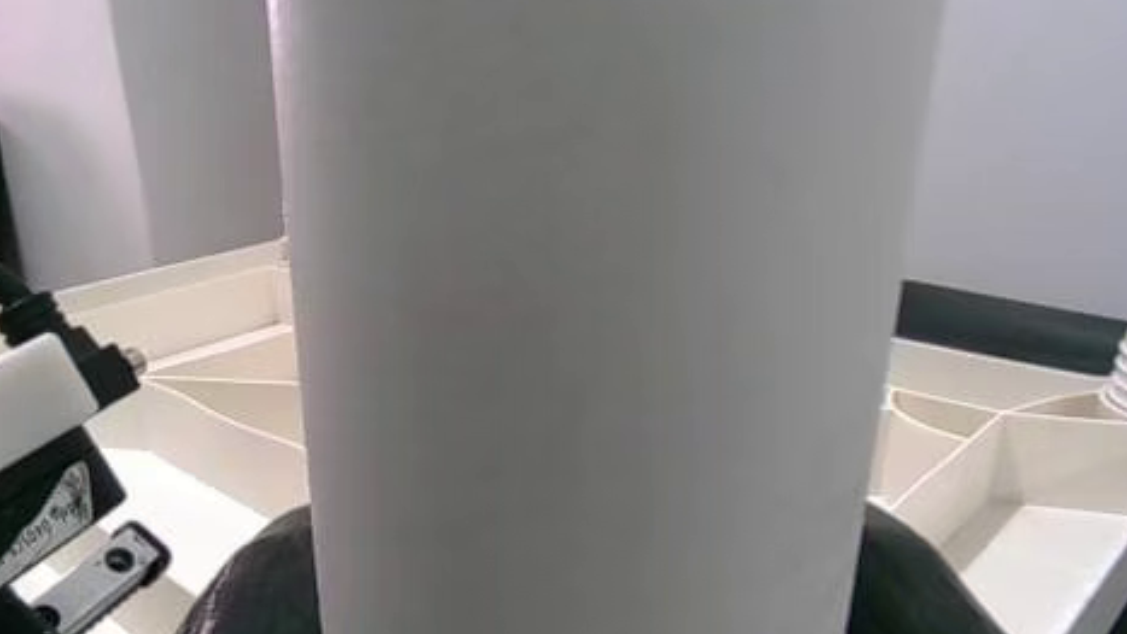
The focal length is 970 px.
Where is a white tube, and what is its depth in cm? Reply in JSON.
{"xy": [602, 109], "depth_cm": 5.1}
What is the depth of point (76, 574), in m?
0.19
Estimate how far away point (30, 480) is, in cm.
13.7
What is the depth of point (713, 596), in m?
0.05
